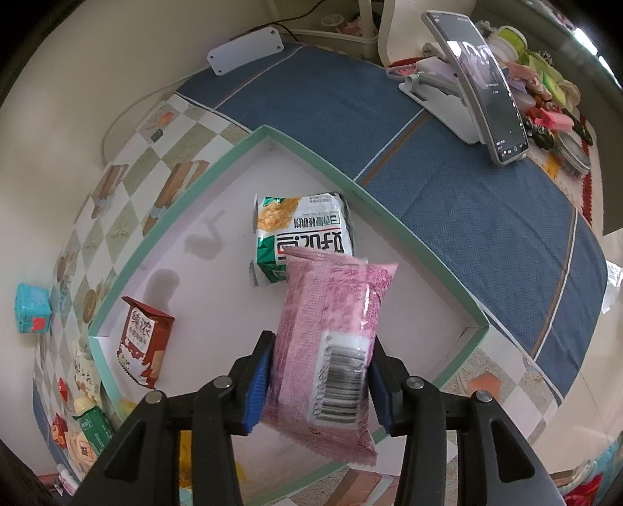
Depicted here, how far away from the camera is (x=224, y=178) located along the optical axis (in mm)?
192

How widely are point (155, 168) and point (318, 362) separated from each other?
302 mm

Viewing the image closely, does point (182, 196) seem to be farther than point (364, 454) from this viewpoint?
Yes

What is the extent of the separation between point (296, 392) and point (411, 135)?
0.228 meters

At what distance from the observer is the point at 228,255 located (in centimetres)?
18.7

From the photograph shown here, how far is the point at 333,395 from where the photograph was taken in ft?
0.282

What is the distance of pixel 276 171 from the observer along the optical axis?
0.640 ft

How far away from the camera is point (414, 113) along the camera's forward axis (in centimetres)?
19.2

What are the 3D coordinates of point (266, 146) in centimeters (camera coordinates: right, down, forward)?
(-4.5, -11.6, 19.3)

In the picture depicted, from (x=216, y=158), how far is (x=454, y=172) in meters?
0.233

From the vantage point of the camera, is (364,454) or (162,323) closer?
(364,454)

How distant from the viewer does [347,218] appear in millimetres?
158

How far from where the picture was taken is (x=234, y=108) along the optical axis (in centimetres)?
23.1

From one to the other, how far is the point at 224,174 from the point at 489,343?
0.260 metres

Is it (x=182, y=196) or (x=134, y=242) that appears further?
(x=134, y=242)

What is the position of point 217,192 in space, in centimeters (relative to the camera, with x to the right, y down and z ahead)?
(-9.0, -7.5, 19.8)

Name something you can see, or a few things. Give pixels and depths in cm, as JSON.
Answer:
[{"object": "box", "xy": [415, 295], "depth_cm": 15.7}, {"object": "stand", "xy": [447, 115], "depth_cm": 18.3}, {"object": "pink snack pack", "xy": [331, 343], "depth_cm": 9.4}]

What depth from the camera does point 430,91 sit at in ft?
0.628
